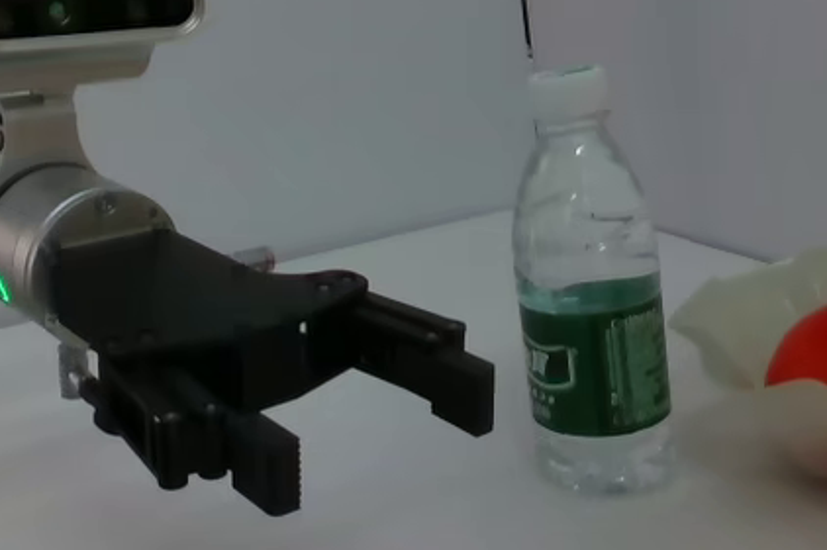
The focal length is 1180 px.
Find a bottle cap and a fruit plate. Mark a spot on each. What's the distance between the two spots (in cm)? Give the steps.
Bottle cap: at (573, 94), depth ≈ 47.5 cm
Fruit plate: at (737, 320), depth ≈ 56.0 cm
Difference in the image plane ≈ 13.7 cm
Depth difference = 56.0 − 47.5 = 8.5 cm
Distance = √(difference in the image plane² + depth difference²) = √(13.7² + 8.5²) = 16.1 cm
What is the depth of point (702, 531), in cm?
46.4
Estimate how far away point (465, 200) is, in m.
0.995
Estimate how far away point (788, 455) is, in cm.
48.7
